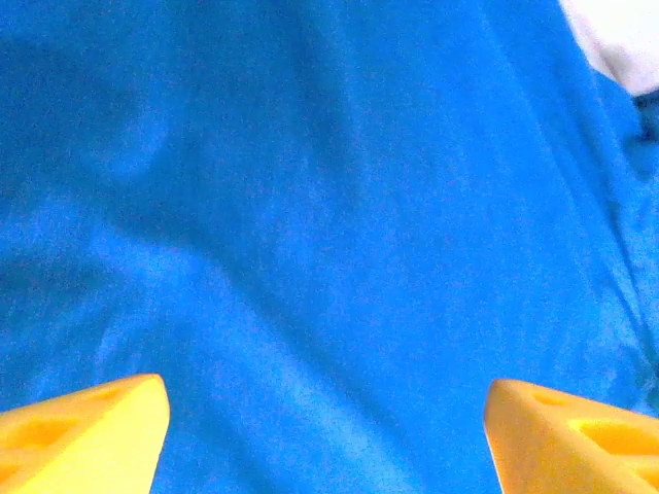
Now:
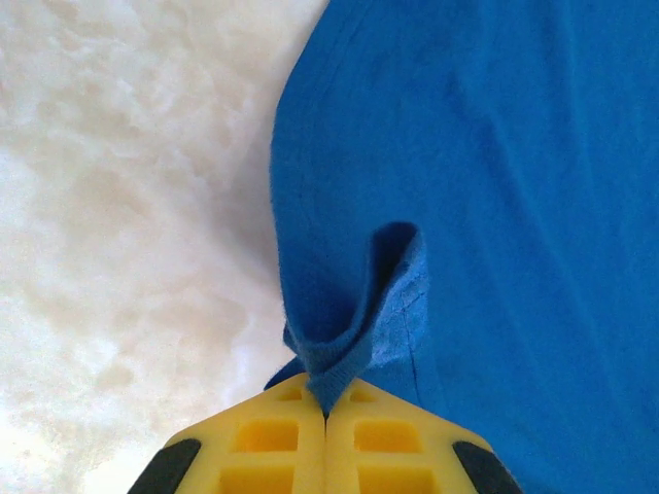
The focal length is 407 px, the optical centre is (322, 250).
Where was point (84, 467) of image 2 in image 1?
out of view
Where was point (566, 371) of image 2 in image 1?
out of view
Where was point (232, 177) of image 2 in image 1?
out of view
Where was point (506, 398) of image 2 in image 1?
out of view
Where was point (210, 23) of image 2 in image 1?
out of view
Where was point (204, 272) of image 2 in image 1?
out of view
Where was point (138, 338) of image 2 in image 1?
out of view
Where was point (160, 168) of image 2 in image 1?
out of view
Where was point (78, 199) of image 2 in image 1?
out of view
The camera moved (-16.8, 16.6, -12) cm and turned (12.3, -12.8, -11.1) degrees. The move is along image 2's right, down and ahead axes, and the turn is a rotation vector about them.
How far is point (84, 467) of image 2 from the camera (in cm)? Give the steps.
Match in image 1: out of view, so can't triangulate
Depth: about 15.7 cm
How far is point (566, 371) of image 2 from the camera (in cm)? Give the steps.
Match in image 1: out of view, so can't triangulate
Depth: about 25.2 cm
